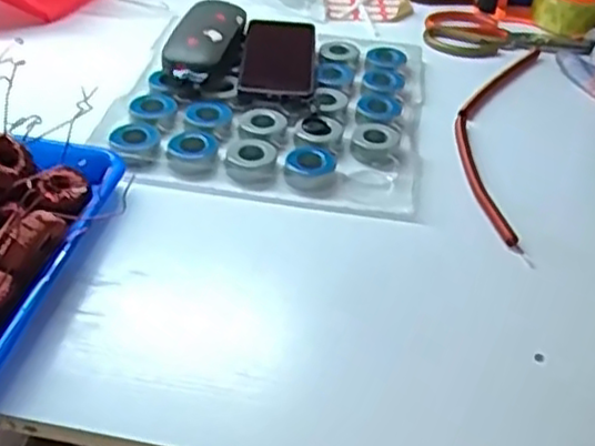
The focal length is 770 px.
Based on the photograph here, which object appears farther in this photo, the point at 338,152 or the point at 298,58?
the point at 298,58

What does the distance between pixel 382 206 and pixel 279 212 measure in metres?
0.092

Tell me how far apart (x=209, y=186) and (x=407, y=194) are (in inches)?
6.89

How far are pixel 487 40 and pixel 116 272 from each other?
0.542 m

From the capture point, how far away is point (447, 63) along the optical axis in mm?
859

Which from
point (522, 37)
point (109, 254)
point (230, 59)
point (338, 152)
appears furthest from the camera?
point (522, 37)

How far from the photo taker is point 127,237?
24.21 inches

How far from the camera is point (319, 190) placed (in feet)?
2.226

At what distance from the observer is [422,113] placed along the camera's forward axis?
77.0 centimetres

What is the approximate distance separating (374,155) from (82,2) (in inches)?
17.91

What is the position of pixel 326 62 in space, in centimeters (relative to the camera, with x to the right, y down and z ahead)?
(3.2, -17.2, 82.4)

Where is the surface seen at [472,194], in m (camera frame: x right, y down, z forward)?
(0.154, -0.025, 0.675)

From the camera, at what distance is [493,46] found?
904 millimetres

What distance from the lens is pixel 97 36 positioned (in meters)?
0.821

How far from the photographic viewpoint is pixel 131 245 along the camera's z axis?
0.617 m

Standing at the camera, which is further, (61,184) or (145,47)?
(145,47)

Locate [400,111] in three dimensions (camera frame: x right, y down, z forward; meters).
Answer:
(0.102, -0.111, 0.766)

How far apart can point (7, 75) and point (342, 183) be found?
0.293 metres

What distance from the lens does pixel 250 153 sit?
69.0 cm

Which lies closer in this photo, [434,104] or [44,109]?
[44,109]

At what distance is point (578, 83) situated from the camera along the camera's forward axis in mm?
838

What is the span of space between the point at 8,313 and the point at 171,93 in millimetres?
319

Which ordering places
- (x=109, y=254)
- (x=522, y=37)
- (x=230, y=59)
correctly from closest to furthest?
(x=109, y=254), (x=230, y=59), (x=522, y=37)
